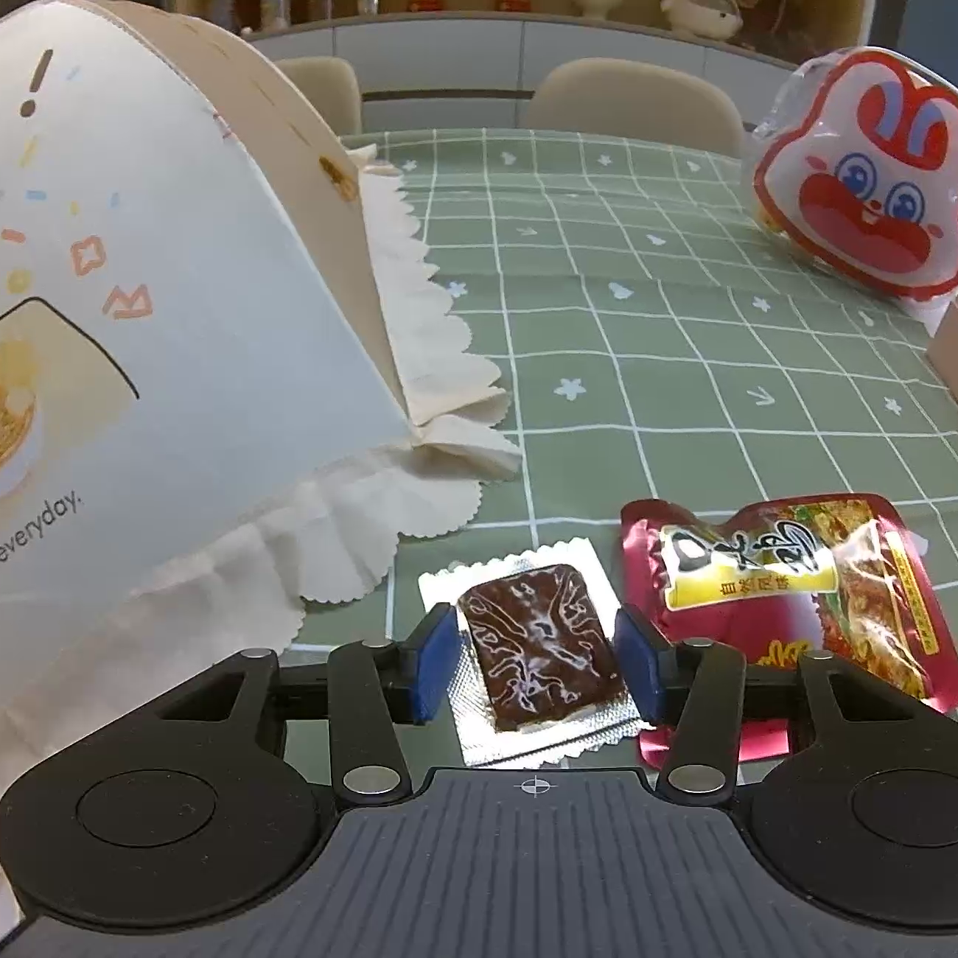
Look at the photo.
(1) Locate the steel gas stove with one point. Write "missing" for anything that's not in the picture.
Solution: missing
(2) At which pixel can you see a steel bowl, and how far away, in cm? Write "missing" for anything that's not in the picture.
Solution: missing
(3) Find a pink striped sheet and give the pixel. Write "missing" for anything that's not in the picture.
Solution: missing
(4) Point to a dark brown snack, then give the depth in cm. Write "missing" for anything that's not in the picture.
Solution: x=539, y=649, 16.2 cm
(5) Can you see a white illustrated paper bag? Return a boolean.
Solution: True
